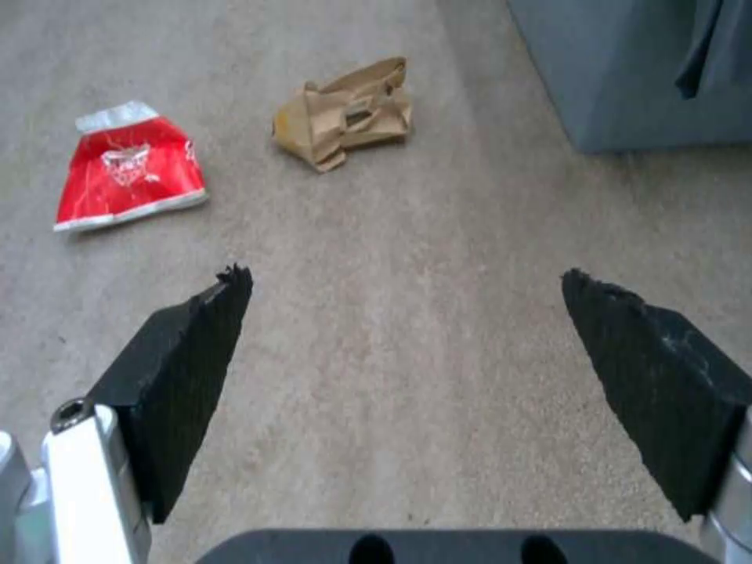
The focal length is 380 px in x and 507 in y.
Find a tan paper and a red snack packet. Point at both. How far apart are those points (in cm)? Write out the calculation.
Tan paper: at (364, 108), depth: about 47.0 cm
Red snack packet: at (134, 169), depth: about 42.6 cm
Gap in the image plane: about 26.6 cm
Depth gap = 47.0 - 42.6 = 4.4 cm
Straight-line distance = sqrt(gap in the image plane^2 + depth gap^2) = sqrt(26.6^2 + 4.4^2) = 27.0 cm
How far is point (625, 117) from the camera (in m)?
0.434
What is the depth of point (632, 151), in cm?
47.4
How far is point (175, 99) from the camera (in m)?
0.550
